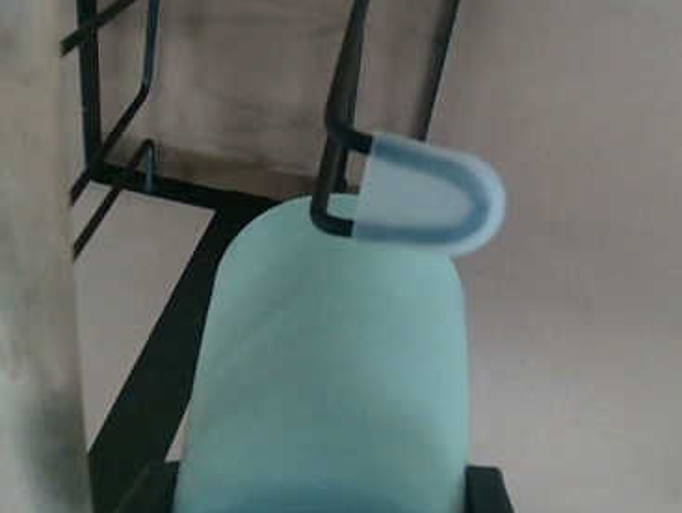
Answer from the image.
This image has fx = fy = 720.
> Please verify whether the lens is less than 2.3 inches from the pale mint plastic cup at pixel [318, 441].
No.
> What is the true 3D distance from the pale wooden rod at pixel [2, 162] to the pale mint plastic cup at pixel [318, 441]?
Roughly 2.6 inches.
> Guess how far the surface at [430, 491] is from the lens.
Roughly 4.8 inches.
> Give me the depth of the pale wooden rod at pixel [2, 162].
Roughly 3.6 inches.
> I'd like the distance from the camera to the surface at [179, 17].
Roughly 10.4 inches.
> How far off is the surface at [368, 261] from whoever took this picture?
Roughly 6.2 inches.
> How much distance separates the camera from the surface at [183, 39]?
Roughly 10.6 inches.
